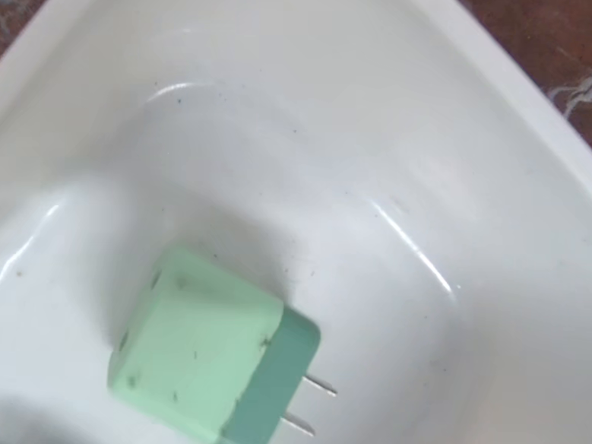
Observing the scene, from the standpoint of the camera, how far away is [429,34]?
102mm

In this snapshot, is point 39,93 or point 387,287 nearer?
point 39,93

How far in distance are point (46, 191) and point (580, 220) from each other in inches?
4.98

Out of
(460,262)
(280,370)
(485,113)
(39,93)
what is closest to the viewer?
(39,93)

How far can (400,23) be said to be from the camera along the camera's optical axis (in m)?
0.103

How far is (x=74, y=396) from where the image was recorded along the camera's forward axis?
14.2cm

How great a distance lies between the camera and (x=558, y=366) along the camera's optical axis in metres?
0.147

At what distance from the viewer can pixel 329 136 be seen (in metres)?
0.155

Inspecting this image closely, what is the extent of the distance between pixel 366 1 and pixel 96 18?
0.049 m

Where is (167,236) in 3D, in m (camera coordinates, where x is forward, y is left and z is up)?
(0.148, 0.039, -0.004)

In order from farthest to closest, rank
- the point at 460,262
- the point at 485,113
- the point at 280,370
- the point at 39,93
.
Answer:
the point at 460,262 → the point at 280,370 → the point at 485,113 → the point at 39,93

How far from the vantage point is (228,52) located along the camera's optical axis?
0.135m

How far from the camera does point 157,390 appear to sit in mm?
125

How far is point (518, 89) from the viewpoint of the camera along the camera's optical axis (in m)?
0.106

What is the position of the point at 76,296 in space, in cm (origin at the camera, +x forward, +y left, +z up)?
(14.1, 6.5, -2.1)

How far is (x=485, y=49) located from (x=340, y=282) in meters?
0.081

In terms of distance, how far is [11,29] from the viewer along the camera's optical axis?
13.4 cm

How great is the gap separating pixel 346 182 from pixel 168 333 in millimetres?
70

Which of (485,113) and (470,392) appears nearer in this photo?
(485,113)

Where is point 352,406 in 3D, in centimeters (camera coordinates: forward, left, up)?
(17.0, -1.6, -5.6)

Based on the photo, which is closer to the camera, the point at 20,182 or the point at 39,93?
the point at 39,93

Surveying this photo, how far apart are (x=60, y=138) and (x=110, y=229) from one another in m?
0.030
